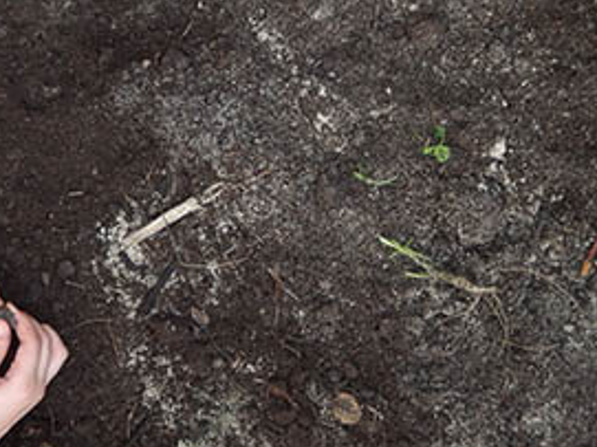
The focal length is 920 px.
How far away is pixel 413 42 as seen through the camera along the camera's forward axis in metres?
1.33

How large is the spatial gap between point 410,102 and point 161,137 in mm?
367

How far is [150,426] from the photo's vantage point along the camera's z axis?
4.60 ft

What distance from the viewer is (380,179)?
1351 millimetres

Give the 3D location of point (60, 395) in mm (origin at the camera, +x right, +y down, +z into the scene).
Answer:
(-355, 253, 1387)

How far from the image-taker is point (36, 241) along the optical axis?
136 cm

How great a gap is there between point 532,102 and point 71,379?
79cm

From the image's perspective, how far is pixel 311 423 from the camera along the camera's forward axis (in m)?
1.40

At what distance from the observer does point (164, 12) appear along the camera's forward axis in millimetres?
1336

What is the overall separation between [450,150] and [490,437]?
42 centimetres

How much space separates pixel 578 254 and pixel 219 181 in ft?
1.73

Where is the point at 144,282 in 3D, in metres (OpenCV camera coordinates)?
(-0.23, 0.09, 1.37)

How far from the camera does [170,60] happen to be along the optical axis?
1318 mm

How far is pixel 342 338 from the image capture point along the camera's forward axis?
1.39 metres

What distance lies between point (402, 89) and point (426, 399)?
0.45 m

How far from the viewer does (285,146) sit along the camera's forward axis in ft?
4.41

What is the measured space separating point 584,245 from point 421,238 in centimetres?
23

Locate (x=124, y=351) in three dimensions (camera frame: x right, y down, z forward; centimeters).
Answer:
(-26, 19, 138)
